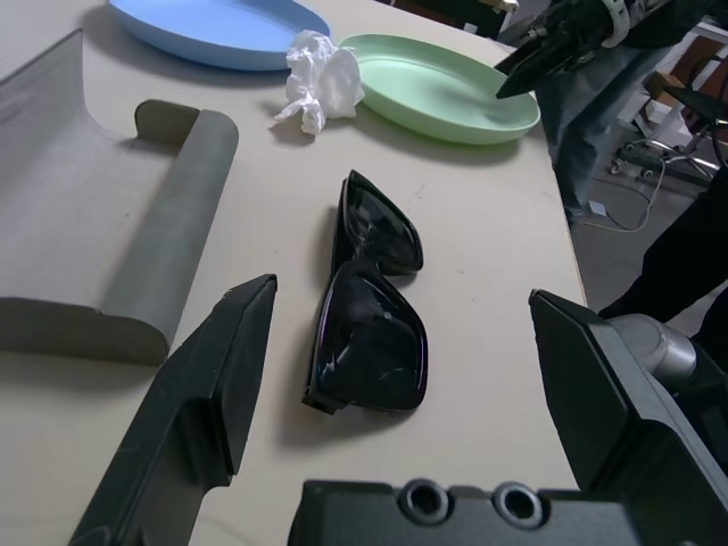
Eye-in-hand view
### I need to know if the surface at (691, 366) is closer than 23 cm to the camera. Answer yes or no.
No.

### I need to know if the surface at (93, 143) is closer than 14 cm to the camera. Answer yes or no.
No.

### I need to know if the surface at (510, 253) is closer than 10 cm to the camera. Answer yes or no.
No.

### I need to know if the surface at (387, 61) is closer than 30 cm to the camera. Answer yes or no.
No.

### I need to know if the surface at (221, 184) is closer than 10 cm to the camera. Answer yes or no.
No.

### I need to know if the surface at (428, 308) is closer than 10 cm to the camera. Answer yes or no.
No.

